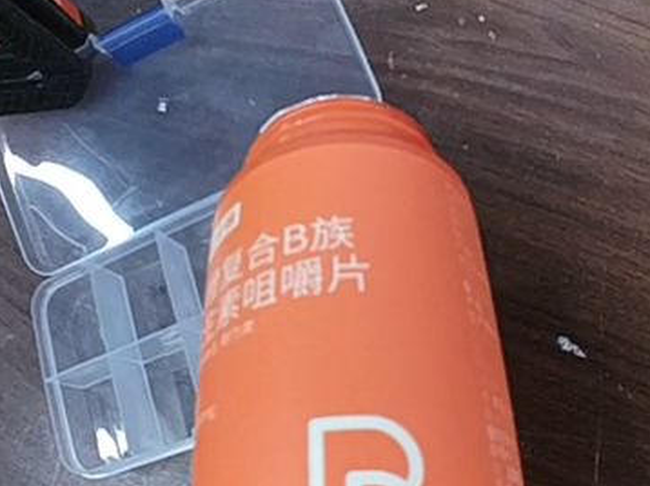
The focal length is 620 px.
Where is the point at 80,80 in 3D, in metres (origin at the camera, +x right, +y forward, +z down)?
(-0.077, 0.180, -0.051)

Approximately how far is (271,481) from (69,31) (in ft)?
0.560

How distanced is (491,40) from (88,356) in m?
0.164

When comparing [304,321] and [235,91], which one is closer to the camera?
[304,321]

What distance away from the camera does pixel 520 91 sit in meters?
0.183

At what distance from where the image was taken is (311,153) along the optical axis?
0.102 meters

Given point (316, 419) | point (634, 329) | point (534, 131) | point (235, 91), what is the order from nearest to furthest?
point (316, 419), point (634, 329), point (534, 131), point (235, 91)

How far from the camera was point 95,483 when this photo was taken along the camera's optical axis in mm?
179

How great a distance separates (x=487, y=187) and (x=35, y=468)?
0.175 metres

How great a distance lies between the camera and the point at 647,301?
15.4 centimetres

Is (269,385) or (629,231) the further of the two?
(629,231)

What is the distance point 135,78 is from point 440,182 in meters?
0.134

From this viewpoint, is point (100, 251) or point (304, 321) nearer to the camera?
point (304, 321)

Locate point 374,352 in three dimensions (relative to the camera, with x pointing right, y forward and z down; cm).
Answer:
(0.7, 8.0, 1.4)

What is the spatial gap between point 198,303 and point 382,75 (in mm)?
94

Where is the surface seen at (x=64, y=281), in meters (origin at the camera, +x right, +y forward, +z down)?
(-0.085, 0.188, 0.012)

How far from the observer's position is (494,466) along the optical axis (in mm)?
76

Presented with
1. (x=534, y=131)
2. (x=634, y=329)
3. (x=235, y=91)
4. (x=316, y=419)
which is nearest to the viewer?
(x=316, y=419)

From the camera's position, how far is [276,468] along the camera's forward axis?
0.072 m

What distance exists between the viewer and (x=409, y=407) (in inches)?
2.98

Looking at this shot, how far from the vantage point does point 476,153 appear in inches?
7.12

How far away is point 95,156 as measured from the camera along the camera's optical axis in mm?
199

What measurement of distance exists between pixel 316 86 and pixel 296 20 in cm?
2.3
